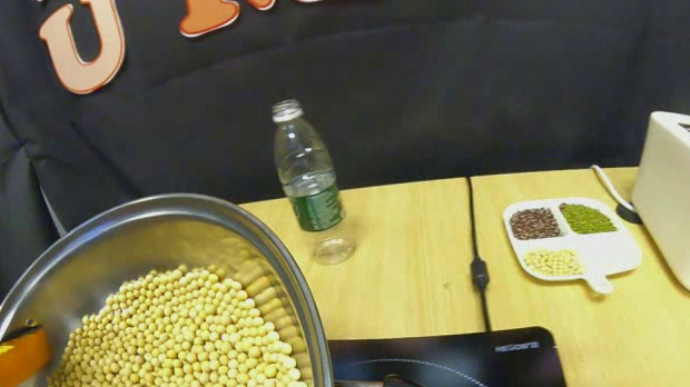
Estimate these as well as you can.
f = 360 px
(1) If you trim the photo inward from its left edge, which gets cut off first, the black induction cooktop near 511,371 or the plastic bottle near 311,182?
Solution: the plastic bottle
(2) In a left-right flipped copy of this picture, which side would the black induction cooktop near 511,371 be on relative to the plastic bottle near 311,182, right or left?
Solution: left
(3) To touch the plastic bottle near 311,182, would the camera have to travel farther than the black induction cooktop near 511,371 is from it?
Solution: yes
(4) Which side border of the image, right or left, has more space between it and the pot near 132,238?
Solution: right
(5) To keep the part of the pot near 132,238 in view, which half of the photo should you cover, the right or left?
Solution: right
